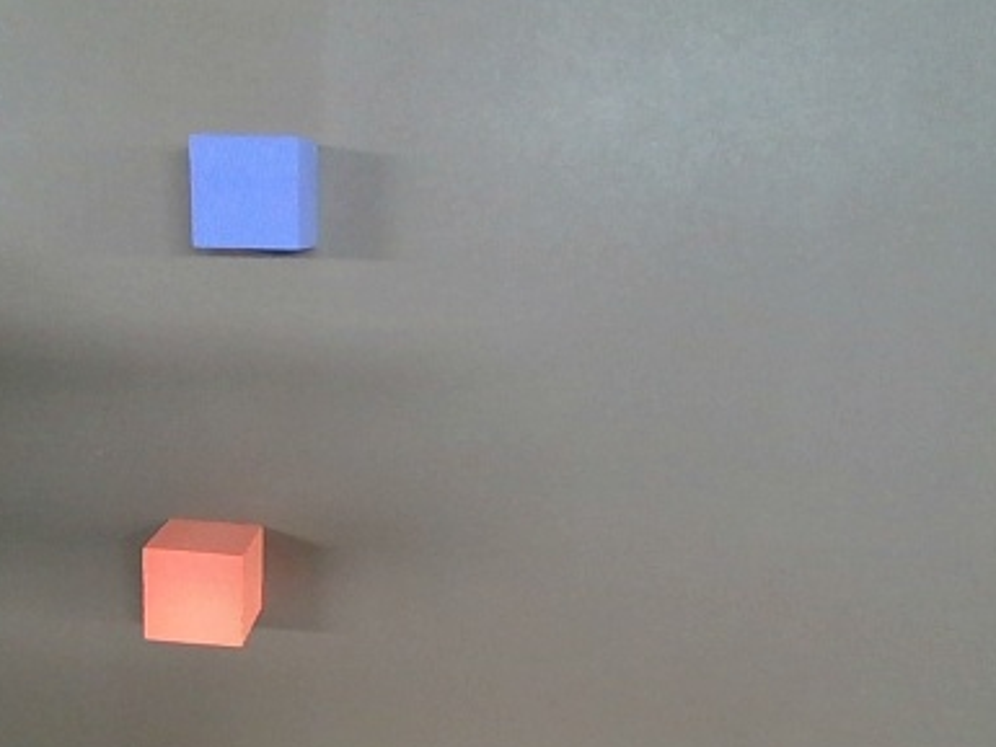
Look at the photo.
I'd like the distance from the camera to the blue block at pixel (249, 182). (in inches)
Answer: It's 21.4 in away.
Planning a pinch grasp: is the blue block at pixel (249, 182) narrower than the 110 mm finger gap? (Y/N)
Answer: Y
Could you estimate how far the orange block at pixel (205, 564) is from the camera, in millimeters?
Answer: It's about 609 mm away.
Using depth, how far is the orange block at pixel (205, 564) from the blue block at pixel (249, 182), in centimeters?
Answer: Looks like 22.7 cm.
